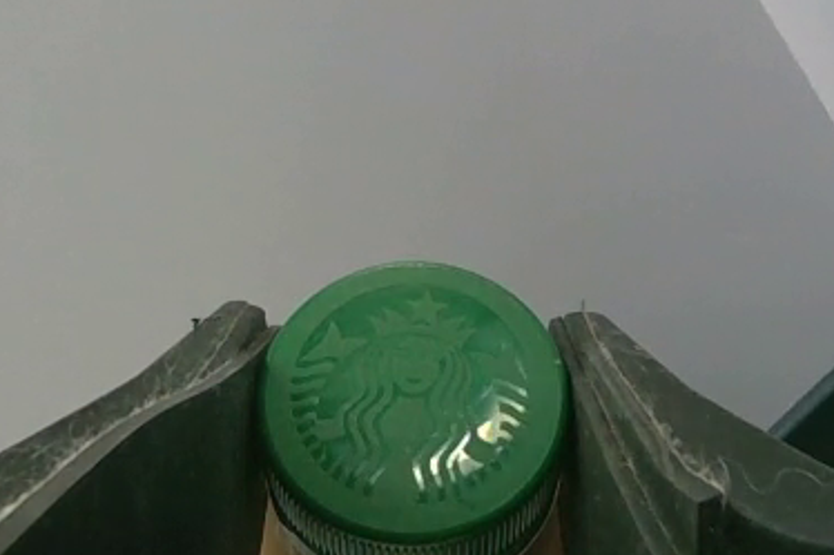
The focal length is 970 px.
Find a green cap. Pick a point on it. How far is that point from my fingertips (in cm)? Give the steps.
Where the fingertips would meet: pixel (412, 327), depth ≈ 14.9 cm
Green cap: pixel (415, 409), depth ≈ 11.8 cm
Forward = object depth − fingertip depth = 11.8 − 14.9 = -3.1 cm
Right of the fingertips ≈ 0.1 cm
Down from the fingertips ≈ 0.6 cm
Distance = √(forward² + right² + down²) = √((-3.1)² + 0.1² + 0.6²) = 3.2 cm
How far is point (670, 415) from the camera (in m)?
0.097
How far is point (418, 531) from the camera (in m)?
0.109
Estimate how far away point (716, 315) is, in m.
0.560
